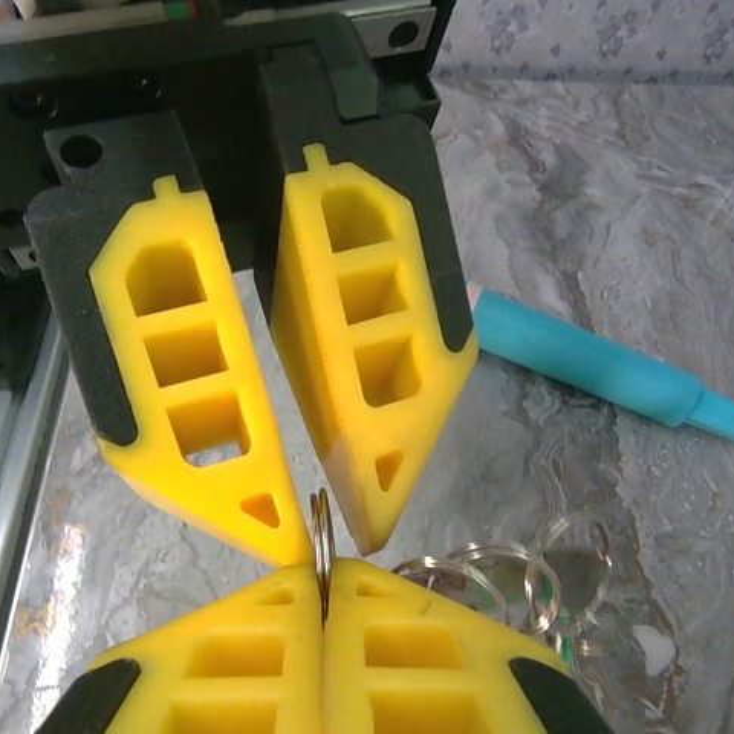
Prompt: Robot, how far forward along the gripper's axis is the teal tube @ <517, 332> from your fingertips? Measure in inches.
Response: approx. 9.8 inches

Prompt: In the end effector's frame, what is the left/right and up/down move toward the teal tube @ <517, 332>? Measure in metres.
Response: 0.115 metres to the right; 0.056 metres down

